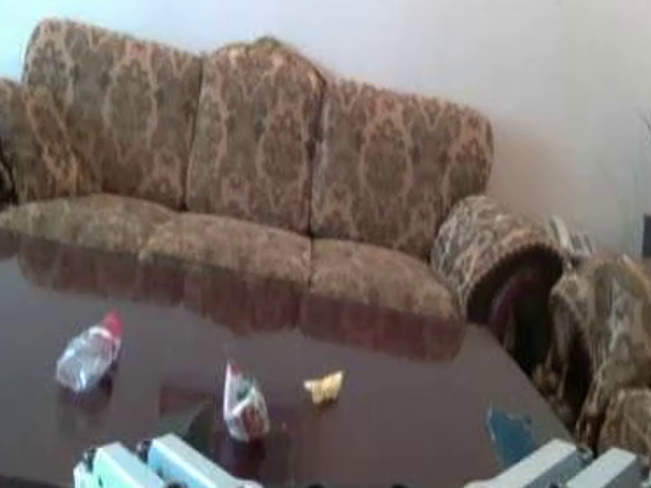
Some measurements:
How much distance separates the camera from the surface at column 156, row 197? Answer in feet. 7.7 ft
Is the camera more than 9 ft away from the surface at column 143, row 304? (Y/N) N
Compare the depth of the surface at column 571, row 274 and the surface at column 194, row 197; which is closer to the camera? The surface at column 571, row 274
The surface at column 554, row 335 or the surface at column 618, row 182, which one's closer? The surface at column 554, row 335
